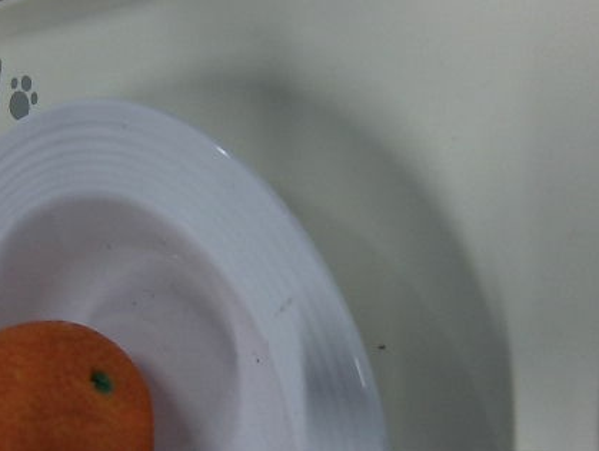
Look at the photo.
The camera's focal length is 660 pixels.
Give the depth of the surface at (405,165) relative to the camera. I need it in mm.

About 190 mm.

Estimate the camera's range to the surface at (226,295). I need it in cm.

About 21.6 cm.

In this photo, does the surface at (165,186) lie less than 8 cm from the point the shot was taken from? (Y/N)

N.

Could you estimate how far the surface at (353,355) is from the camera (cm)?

About 16.1 cm.

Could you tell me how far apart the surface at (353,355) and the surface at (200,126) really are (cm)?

About 10.8 cm.

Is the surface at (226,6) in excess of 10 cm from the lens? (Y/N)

Y.

